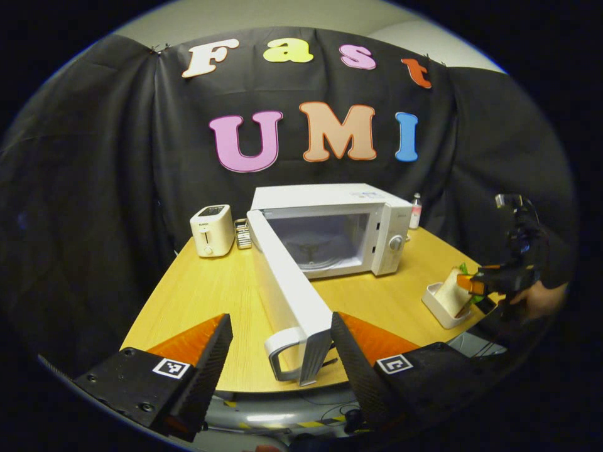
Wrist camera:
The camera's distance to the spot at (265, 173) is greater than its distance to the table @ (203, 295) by 349 mm.
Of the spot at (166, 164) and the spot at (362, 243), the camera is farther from the spot at (166, 164).
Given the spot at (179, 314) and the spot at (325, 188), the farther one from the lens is the spot at (325, 188).
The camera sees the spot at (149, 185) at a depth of 653 mm.
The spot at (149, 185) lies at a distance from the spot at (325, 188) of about 714 mm.
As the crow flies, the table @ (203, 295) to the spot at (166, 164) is 647 mm.
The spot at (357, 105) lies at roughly 705 mm from the camera.
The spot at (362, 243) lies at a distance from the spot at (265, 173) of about 513 mm.
